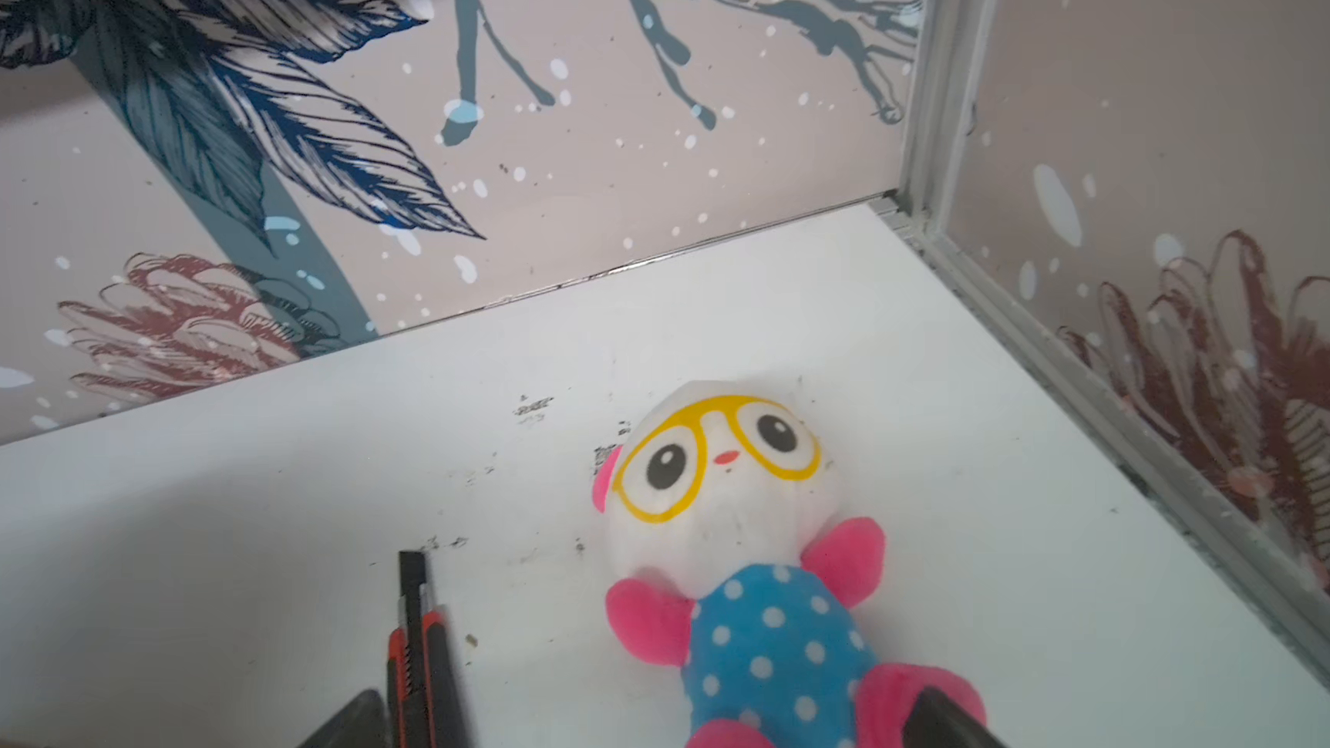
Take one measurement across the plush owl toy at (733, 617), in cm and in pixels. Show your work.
Real size ≈ 11.4 cm
Edge pixels: (632, 653), (882, 566)
Size in the image = sqrt((882 - 632)^2 + (653 - 566)^2) = 265 px
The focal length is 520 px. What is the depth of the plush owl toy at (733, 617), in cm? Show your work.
Distance = focal length * real size / size in the image = 520 * 11.4 / 265 = 22.4 cm
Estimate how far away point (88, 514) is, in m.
0.426
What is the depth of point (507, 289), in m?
0.541
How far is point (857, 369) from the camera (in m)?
0.370
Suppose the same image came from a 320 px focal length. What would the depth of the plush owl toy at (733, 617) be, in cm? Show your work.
Distance = focal length * real size / size in the image = 320 * 11.4 / 265 = 13.8 cm
